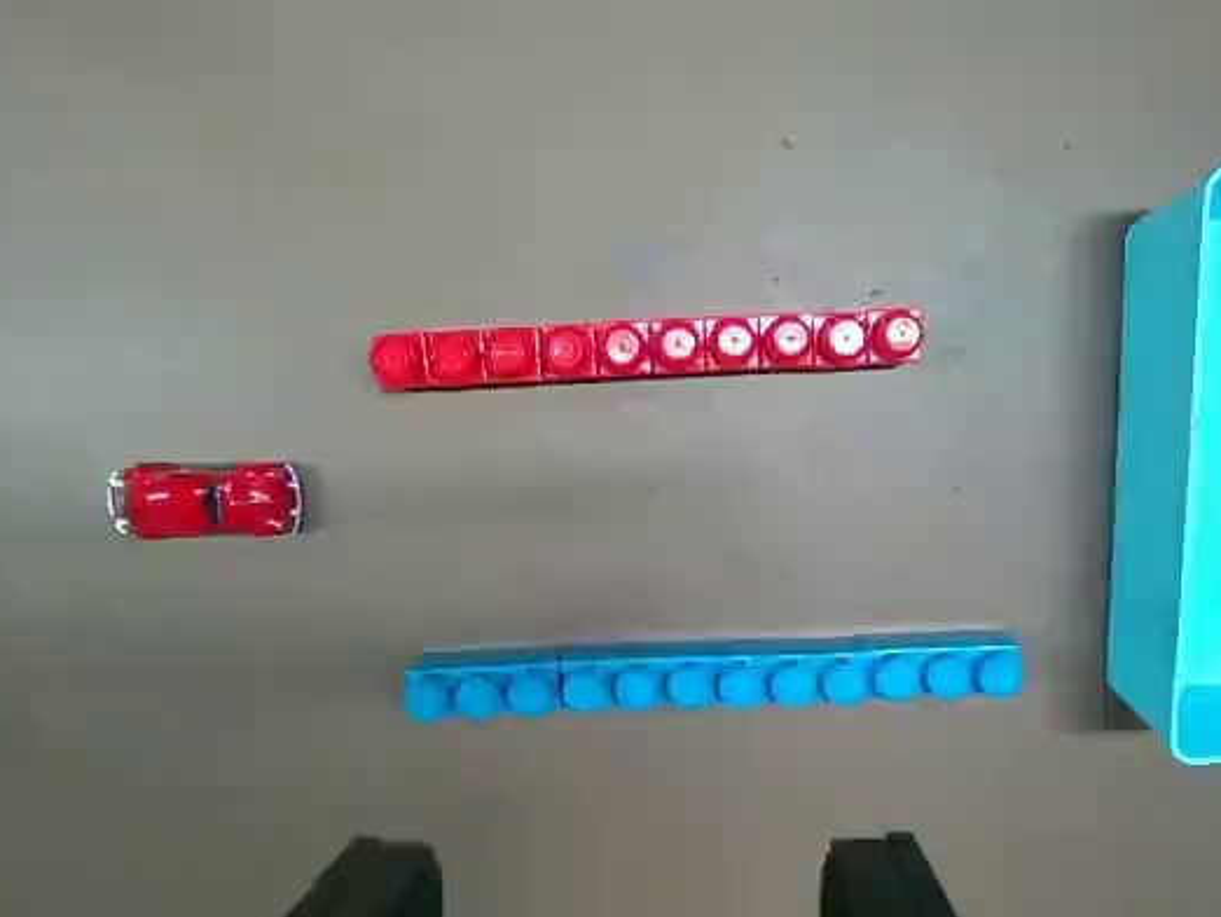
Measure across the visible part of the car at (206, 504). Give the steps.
Physical size ≈ 4.3 cm
Edges: (206, 465), (207, 537)
Size in pixels = √((207 − 206)² + (537 − 465)²) = 72 px
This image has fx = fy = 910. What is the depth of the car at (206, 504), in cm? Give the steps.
Depth = focal length × physical size ÷ size in pixels = 910 × 4.3 ÷ 72 = 54.3 cm
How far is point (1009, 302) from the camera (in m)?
0.553
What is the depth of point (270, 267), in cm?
54.1
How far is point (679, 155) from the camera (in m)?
0.533
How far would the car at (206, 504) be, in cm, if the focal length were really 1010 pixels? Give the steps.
Depth = focal length × physical size ÷ size in pixels = 1010 × 4.3 ÷ 72 = 60.3 cm
